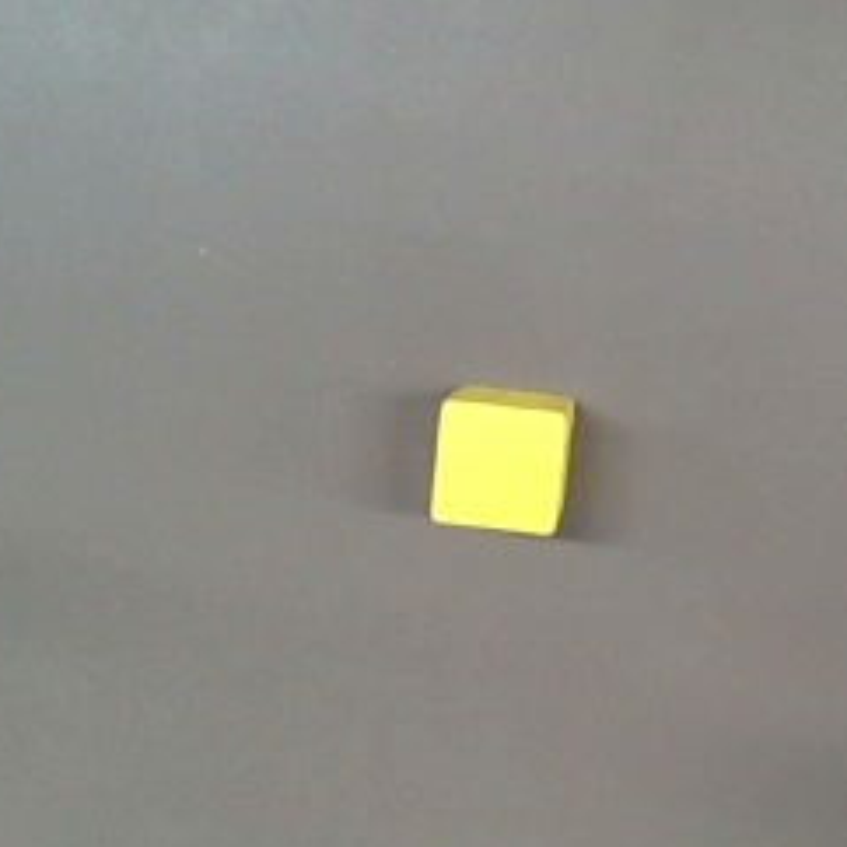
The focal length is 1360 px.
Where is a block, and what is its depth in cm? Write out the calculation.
Pixel: (502, 460)
Endpoints: (431, 452), (570, 468)
Size in pixels = sqrt((570 - 431)^2 + (468 - 452)^2) = 140 px
True size ≈ 5.4 cm
Distance from the camera = focal length * true size / size in pixels = 1360 * 5.4 / 140 = 52.5 cm
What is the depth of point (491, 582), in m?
0.587
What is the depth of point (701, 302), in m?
0.566
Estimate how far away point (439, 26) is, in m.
0.550
